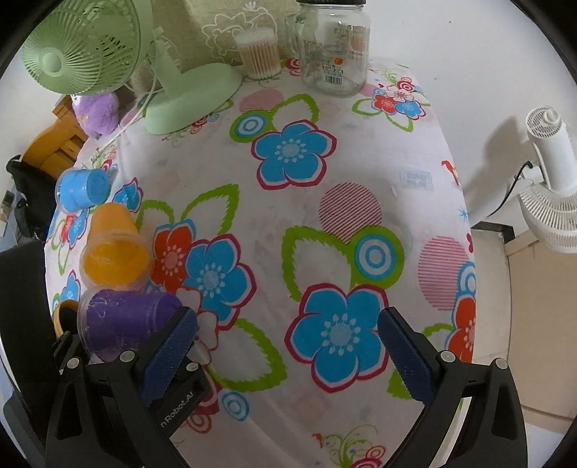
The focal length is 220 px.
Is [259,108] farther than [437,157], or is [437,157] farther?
[259,108]

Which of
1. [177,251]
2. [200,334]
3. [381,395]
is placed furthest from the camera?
[177,251]

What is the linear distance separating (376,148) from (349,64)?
0.337 ft

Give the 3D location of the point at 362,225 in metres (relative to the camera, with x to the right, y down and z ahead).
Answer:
(0.062, -0.017, 0.173)

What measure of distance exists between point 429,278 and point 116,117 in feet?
1.868

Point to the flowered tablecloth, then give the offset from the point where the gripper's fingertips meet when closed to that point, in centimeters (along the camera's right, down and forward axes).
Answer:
[325, 223], offset (3.0, -5.5, 4.9)

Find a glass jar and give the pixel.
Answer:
(334,47)

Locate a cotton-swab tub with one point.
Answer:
(258,52)

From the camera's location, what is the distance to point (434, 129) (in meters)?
0.193

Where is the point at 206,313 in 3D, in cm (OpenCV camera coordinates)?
(-6.7, 5.6, 17.1)

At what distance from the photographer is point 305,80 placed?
0.738 ft

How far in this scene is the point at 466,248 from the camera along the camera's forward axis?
152 mm

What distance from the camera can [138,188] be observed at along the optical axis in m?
0.230

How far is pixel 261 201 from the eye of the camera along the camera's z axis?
0.635 ft

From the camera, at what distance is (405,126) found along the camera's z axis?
0.651 ft

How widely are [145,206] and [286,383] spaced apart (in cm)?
23.4

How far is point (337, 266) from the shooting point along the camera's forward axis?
0.167 m

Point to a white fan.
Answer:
(548,180)

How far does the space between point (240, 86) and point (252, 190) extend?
0.198 metres

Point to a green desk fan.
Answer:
(159, 72)

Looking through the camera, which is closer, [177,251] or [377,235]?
[377,235]

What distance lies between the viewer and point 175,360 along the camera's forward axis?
0.268 ft
